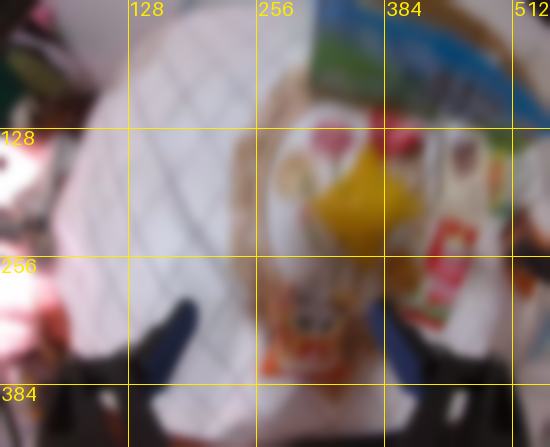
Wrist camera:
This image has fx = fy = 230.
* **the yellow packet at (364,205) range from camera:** 20.4 centimeters
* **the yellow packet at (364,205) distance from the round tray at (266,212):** 9.1 centimeters
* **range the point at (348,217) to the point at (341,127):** 9.2 centimeters
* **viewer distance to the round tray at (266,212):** 20.8 centimeters
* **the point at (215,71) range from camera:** 23.1 centimeters
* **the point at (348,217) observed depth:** 20.4 centimeters
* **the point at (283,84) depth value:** 22.2 centimeters
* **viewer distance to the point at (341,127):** 21.5 centimeters
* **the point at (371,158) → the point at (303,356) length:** 20.2 centimeters
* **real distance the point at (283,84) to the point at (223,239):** 17.4 centimeters
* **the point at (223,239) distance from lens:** 20.7 centimeters
